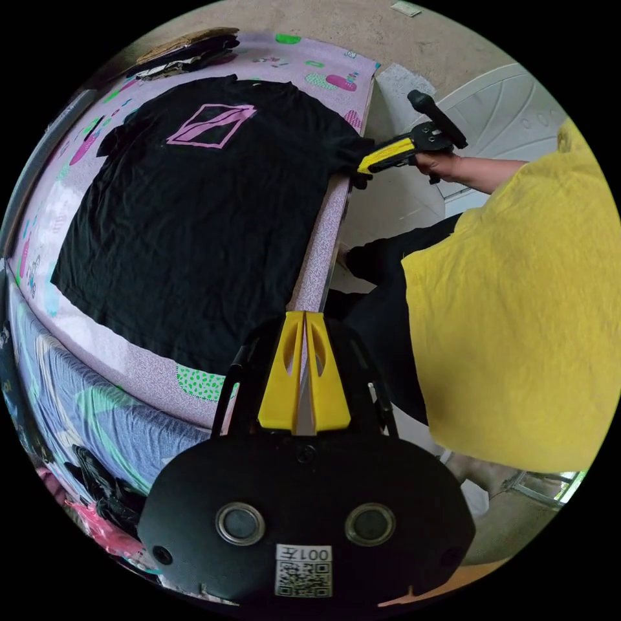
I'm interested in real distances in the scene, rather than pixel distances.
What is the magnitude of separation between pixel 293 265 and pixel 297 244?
0.037m

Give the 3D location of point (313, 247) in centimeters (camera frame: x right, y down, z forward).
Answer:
(-0.2, -11.9, 30.4)

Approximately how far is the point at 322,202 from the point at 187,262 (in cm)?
26.0

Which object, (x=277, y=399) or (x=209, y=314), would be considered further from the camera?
(x=209, y=314)

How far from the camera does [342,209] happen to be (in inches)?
12.38

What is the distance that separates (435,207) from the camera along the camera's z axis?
1.077 m

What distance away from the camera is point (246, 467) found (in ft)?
0.134

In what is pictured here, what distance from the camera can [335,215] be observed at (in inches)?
12.24

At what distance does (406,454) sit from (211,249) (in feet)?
1.078

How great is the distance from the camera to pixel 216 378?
0.281m

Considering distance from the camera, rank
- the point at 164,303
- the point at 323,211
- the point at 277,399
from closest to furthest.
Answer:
the point at 277,399 → the point at 164,303 → the point at 323,211

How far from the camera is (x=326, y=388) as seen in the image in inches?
2.92

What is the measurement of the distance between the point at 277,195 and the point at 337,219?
0.120 metres

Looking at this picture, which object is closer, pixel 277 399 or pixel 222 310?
pixel 277 399

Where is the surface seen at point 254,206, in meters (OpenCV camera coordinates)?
(-0.102, -0.186, 0.268)

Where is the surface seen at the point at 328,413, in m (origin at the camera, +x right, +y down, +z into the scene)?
(0.005, 0.038, 0.065)

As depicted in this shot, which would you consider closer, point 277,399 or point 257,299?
point 277,399

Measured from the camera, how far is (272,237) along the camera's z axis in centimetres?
28.2

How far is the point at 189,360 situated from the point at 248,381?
266 millimetres

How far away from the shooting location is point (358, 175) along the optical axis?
11.89 inches

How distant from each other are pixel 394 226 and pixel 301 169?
0.946 metres

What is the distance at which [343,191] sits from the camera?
312mm

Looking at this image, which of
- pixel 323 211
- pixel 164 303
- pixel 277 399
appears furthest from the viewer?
pixel 323 211
